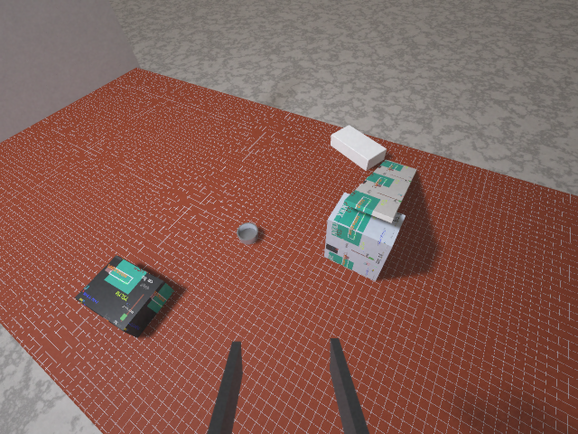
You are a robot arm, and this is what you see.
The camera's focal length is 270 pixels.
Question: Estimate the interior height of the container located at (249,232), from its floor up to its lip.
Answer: 1cm.

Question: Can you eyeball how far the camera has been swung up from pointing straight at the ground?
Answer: 37 deg.

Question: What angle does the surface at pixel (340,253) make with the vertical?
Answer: 0 deg.

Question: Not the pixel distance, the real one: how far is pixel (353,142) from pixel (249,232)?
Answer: 24cm.

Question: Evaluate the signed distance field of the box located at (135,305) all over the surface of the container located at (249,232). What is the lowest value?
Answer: 11cm.

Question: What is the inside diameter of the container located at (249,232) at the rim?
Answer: 3cm.

